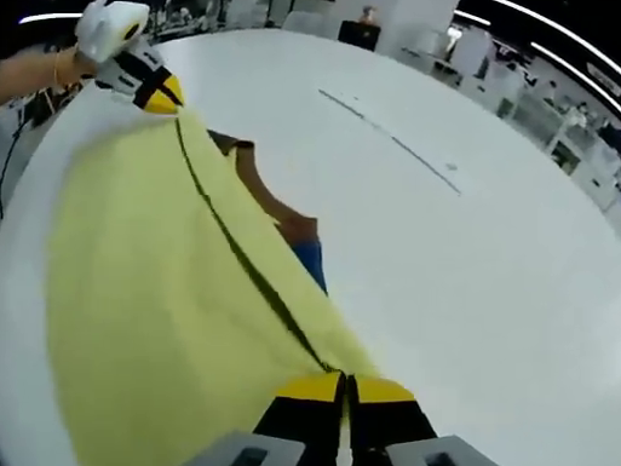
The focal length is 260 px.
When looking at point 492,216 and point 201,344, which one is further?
point 492,216

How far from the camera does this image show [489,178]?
0.28 m

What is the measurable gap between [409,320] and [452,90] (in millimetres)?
821

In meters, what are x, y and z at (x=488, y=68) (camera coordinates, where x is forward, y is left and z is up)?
(1.459, -1.432, 1.466)

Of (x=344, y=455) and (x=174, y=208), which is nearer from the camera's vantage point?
(x=344, y=455)

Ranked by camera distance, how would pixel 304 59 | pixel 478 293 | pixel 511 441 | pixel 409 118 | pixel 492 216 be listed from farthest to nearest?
1. pixel 304 59
2. pixel 409 118
3. pixel 492 216
4. pixel 478 293
5. pixel 511 441

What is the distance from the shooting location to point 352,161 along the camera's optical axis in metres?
0.25

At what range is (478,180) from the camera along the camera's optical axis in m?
0.27

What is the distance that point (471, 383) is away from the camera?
0.11 m

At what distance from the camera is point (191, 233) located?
0.538 ft

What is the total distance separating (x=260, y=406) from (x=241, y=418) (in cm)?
1.2

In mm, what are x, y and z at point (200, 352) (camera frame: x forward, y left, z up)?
(114, 59, -60)

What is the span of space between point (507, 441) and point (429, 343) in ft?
0.31

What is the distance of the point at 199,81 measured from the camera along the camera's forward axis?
0.40 meters

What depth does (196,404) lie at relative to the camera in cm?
9.7

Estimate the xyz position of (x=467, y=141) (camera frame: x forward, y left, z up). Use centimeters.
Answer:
(35.0, -25.5, 16.0)

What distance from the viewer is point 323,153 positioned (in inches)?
9.83

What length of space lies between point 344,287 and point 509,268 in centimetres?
15.8

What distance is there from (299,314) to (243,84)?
1.362 feet

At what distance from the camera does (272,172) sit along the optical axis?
0.721 feet

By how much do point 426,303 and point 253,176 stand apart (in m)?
0.16

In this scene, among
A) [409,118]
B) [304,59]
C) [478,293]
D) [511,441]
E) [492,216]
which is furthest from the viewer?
[304,59]
